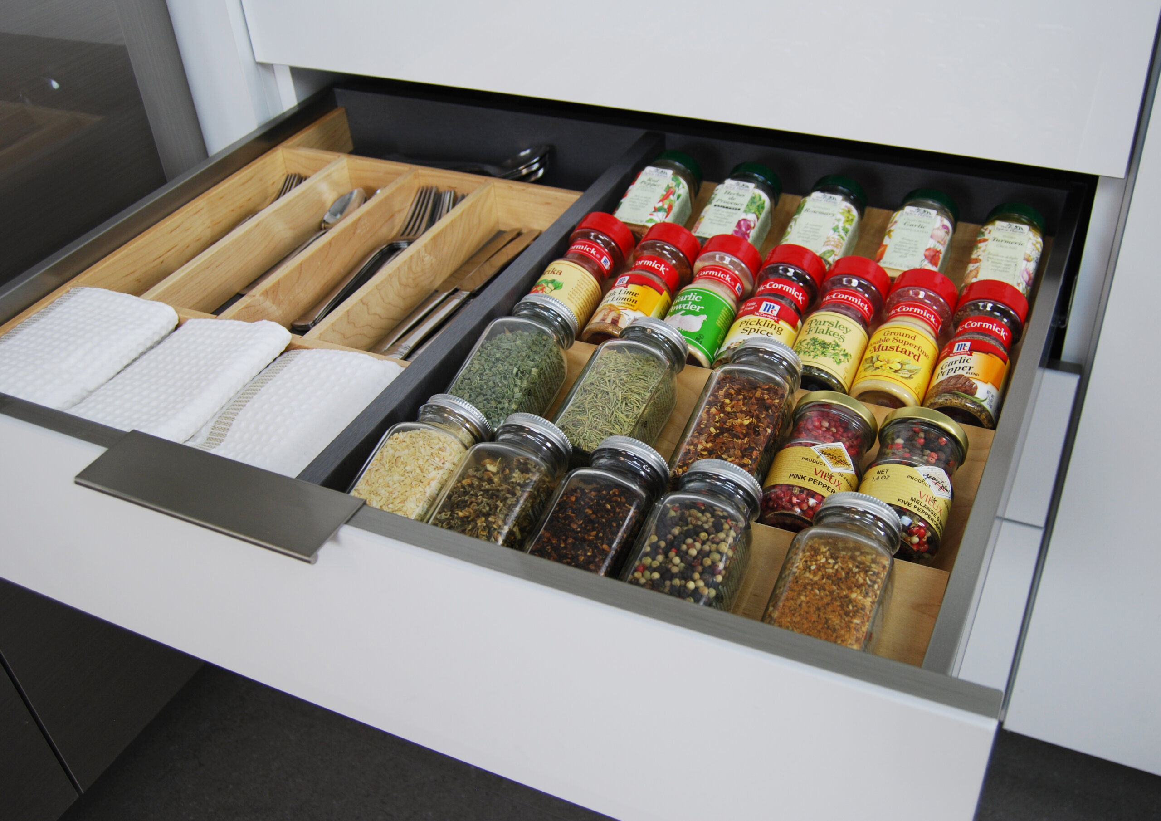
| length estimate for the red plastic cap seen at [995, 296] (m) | 0.04 |
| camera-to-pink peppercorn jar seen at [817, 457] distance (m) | 0.65 |
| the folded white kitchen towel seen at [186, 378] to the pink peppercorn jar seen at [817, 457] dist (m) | 0.40 |
